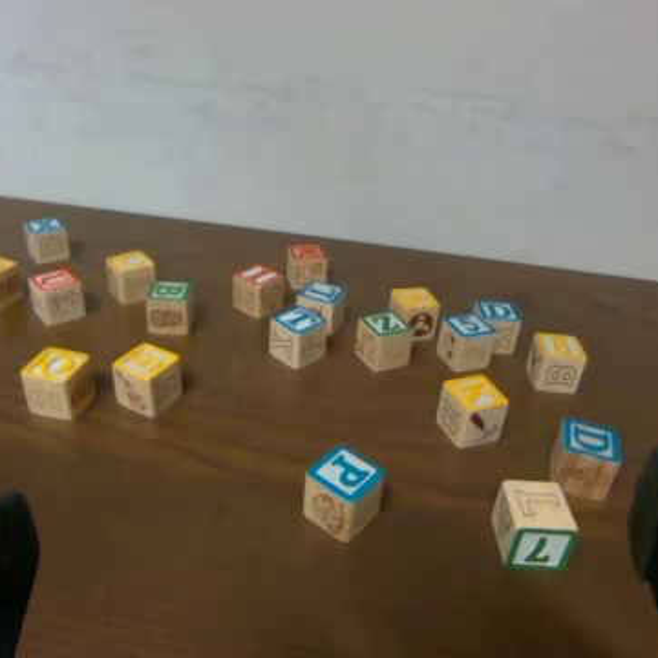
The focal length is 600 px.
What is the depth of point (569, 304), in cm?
54.2
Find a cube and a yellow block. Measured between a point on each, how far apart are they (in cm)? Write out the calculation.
Cube: at (474, 404), depth ≈ 35.4 cm
Yellow block: at (145, 362), depth ≈ 36.2 cm
Offset across the image ≈ 20.0 cm
Depth offset = 36.2 − 35.4 = 0.8 cm
Straight-line distance = √(offset across the image² + depth offset²) = √(20.0² + 0.8²) = 20.0 cm
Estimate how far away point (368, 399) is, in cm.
39.8
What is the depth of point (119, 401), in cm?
37.3
